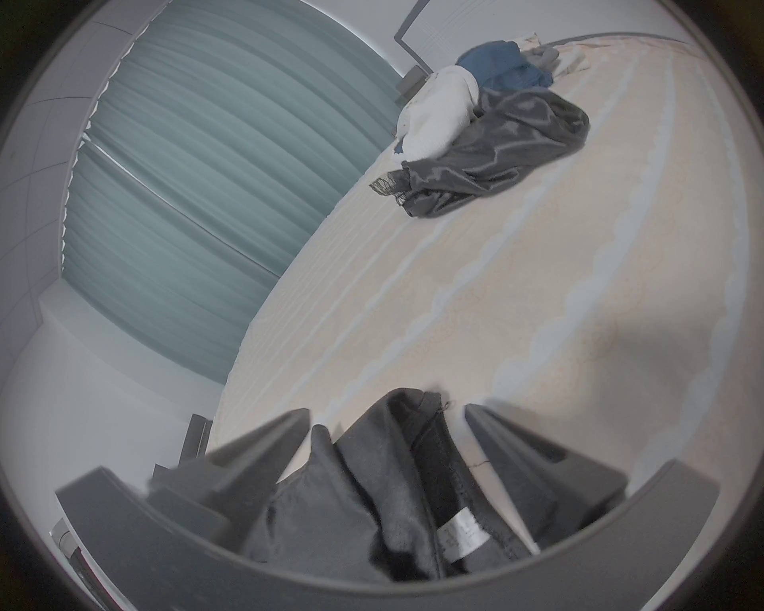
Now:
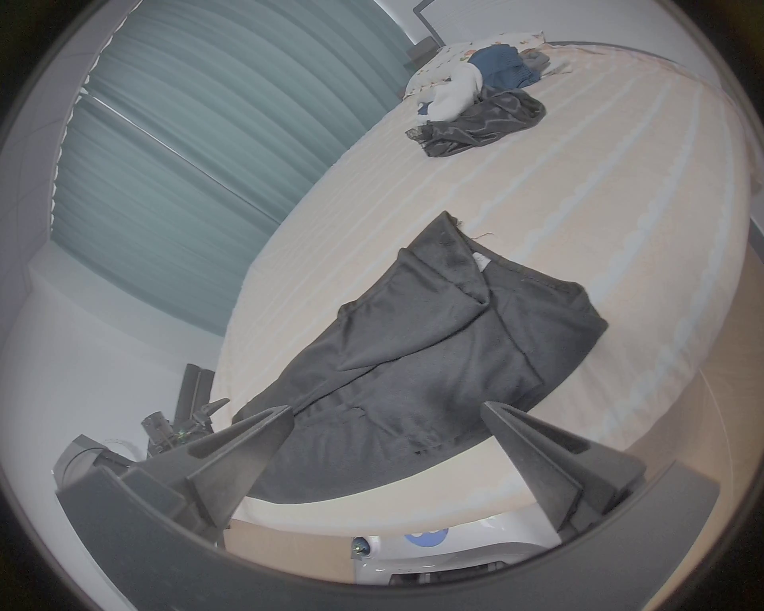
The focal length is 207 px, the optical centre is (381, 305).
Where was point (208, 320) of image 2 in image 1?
[215, 371]
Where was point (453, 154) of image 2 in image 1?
[446, 213]
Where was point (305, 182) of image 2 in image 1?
[304, 235]
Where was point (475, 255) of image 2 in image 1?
[461, 519]
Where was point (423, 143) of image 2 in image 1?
[399, 198]
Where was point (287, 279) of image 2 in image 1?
[261, 369]
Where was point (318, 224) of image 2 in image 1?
[295, 299]
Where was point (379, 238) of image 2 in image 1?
[331, 368]
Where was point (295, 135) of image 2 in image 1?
[290, 187]
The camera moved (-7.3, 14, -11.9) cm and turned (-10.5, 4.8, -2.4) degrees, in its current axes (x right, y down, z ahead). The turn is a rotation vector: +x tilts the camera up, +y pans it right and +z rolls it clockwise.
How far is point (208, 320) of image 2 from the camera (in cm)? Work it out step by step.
Same point in image 1: (215, 371)
Lens distortion: too large to triangulate
Depth by eye ≈ 189.7 cm
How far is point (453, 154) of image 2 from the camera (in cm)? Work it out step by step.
Same point in image 1: (446, 213)
Lens distortion: too large to triangulate
Depth by eye ≈ 31.5 cm
